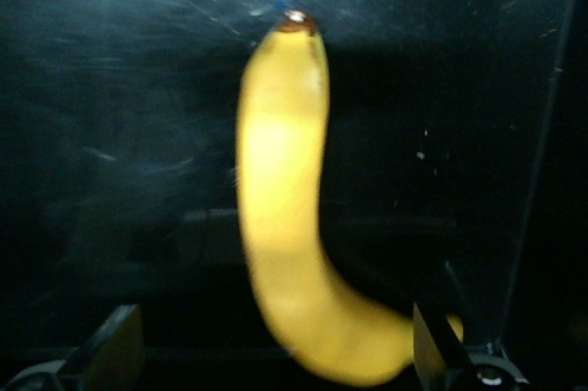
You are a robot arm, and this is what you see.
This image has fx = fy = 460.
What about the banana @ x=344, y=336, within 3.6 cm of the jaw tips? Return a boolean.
false

